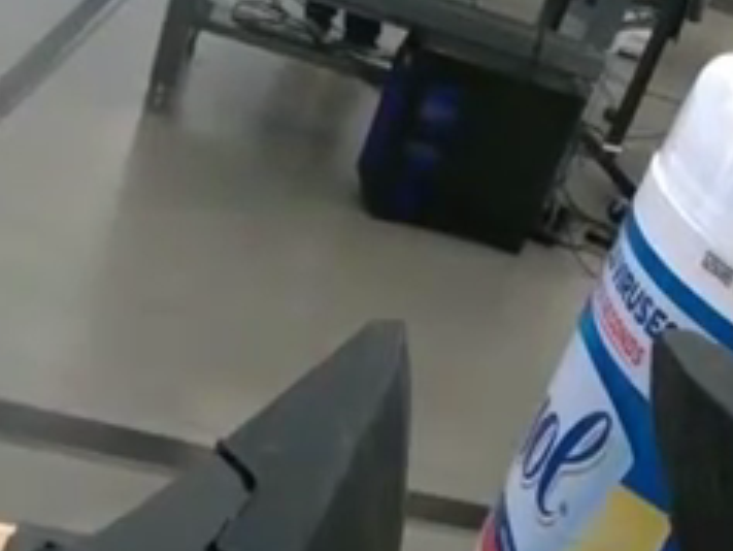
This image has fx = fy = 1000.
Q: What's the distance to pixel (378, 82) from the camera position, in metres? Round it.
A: 3.02 metres, roughly.
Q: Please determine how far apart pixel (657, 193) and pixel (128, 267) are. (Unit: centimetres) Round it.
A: ~214 centimetres
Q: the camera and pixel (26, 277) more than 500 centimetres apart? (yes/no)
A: No.
